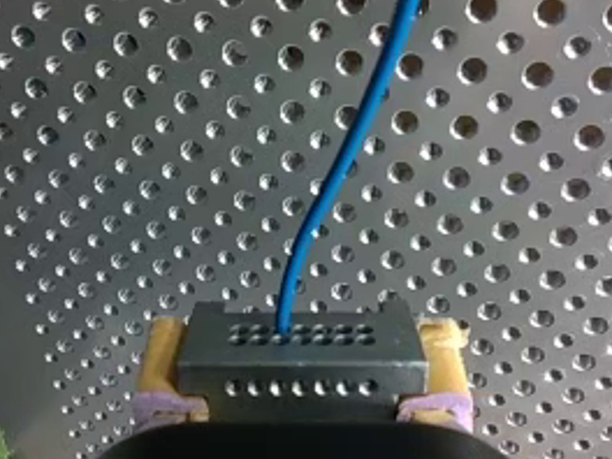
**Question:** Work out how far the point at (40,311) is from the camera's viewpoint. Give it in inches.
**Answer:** 13

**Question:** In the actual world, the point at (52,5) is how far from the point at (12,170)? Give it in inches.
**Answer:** 3

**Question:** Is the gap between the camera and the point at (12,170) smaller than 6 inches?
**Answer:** No

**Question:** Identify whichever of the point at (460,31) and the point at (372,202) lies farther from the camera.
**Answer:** point at (372,202)

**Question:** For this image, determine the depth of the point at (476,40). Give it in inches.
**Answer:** 9

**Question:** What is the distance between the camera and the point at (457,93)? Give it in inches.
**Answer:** 9

